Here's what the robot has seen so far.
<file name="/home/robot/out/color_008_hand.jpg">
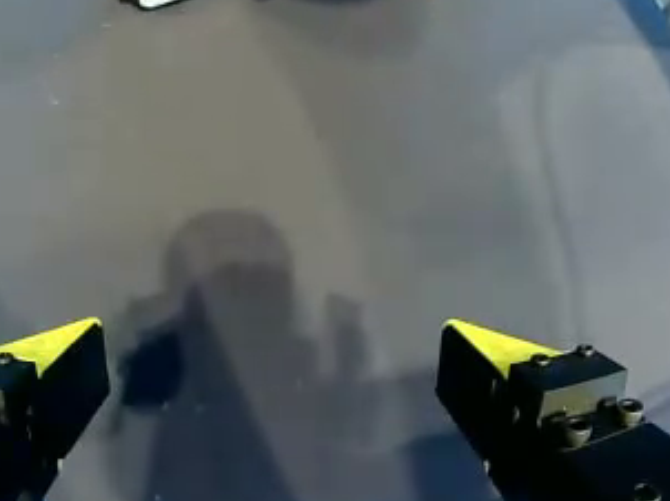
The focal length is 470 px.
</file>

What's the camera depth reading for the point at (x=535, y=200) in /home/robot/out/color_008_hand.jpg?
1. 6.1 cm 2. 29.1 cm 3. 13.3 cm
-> 2.
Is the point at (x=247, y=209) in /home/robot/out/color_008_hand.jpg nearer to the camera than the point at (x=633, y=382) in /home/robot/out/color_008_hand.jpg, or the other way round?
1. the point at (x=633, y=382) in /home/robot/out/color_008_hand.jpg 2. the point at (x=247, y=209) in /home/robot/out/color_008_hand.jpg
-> 2.
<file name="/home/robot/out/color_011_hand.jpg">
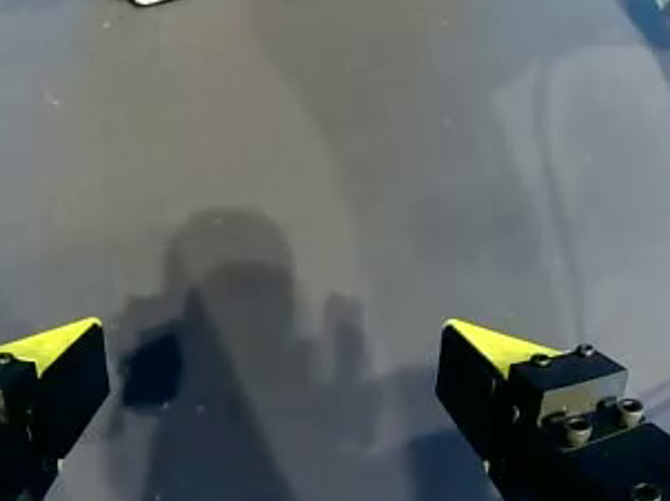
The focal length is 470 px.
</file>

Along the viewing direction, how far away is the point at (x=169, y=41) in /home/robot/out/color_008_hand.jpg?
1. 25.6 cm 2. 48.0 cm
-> 1.
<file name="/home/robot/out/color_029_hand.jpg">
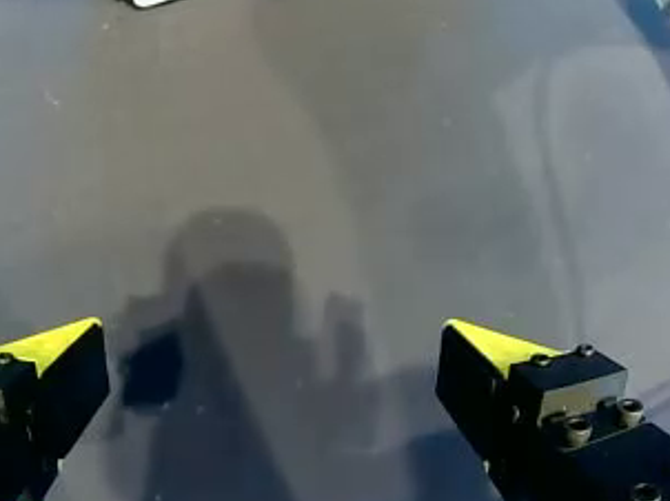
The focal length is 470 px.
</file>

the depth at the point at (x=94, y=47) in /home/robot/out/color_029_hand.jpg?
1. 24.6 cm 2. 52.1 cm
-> 1.
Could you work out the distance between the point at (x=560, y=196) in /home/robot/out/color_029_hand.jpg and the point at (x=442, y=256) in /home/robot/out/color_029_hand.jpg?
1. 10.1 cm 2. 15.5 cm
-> 1.
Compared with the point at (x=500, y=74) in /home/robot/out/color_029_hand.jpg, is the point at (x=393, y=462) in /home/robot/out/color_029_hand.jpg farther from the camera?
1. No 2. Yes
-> 1.
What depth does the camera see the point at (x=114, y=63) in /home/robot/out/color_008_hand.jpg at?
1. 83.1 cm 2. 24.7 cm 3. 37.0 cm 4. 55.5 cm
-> 2.
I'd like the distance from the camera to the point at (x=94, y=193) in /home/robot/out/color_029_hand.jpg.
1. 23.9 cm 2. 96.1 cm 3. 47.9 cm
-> 1.
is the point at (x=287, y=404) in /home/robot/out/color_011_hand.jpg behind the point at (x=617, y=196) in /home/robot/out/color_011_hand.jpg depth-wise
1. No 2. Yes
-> 1.
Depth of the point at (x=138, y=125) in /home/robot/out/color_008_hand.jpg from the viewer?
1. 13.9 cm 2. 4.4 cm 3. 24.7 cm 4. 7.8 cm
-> 3.
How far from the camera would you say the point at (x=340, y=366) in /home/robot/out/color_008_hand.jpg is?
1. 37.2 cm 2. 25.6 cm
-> 2.
